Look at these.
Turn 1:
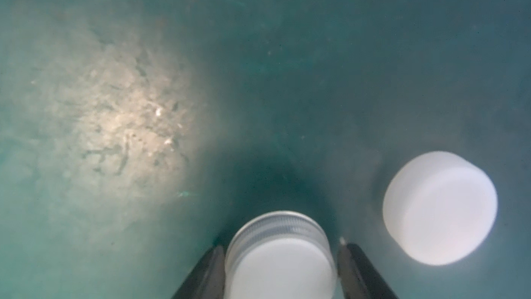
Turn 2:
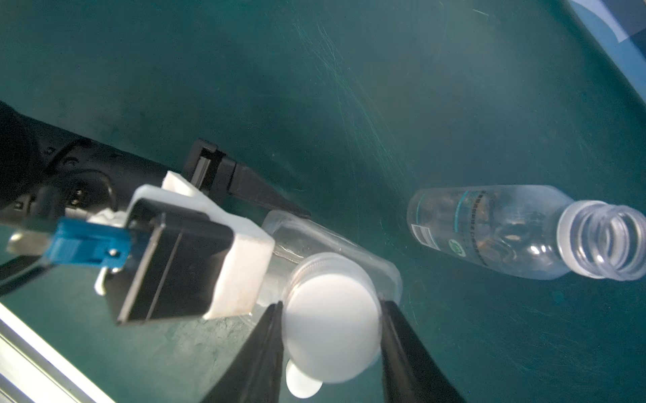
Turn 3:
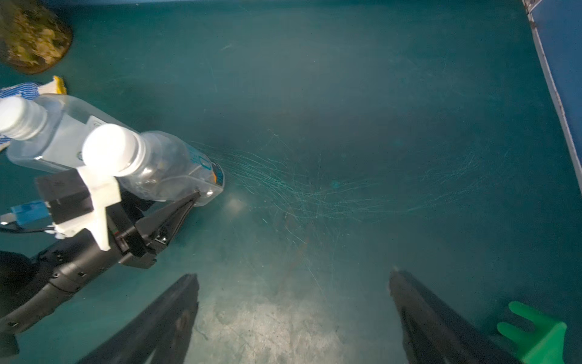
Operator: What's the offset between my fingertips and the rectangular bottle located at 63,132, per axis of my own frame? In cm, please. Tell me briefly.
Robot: 27.2cm to the left, 1.8cm up and 16.9cm forward from the fingertips.
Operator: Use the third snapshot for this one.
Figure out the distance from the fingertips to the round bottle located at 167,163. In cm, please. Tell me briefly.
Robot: Approximately 18.3cm.
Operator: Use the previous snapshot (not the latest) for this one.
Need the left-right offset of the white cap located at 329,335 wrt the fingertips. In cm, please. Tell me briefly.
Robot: About 0.2cm to the right, I think.
